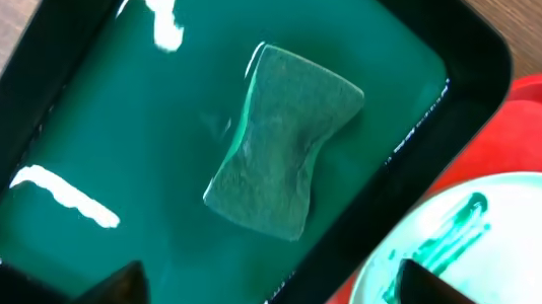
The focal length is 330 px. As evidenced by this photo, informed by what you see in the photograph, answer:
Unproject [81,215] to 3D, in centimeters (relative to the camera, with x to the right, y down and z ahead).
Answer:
(-11.4, 3.8, 19.7)

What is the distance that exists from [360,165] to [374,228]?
1.46 inches

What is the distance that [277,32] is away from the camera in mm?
179

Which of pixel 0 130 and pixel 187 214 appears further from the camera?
pixel 187 214

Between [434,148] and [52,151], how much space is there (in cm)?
21.3

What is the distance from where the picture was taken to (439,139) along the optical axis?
17.5 centimetres

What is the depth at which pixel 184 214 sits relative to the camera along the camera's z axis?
7.81 inches

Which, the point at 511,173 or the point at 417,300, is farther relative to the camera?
the point at 511,173

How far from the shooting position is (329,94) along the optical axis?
15.9 cm

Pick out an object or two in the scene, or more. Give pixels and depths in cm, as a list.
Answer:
- green tray [100, 110]: 18.4 cm
- sponge [283, 140]: 16.5 cm

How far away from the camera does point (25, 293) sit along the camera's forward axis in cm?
20.1

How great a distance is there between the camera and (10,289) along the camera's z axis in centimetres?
19.7

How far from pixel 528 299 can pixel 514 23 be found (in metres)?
0.181

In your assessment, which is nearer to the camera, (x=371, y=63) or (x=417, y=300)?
(x=417, y=300)

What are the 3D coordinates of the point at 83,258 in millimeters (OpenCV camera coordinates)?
(-116, 67, 203)

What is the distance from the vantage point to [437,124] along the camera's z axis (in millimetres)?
182

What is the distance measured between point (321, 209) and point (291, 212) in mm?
34

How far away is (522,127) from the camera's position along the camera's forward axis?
7.64 inches
